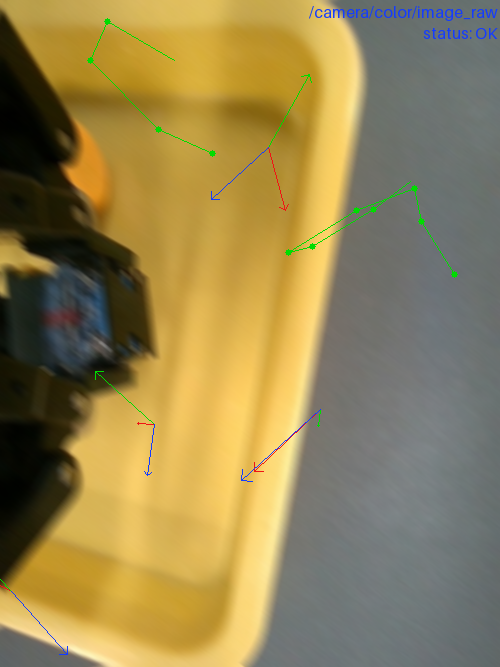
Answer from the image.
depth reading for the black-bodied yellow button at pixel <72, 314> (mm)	126
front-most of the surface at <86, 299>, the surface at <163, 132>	surface at <86, 299>
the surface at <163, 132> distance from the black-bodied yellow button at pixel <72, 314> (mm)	106
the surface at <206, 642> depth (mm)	157
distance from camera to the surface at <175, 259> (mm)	184
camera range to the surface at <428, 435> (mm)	165
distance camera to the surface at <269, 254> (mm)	175
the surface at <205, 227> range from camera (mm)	181
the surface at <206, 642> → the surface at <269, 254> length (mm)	159
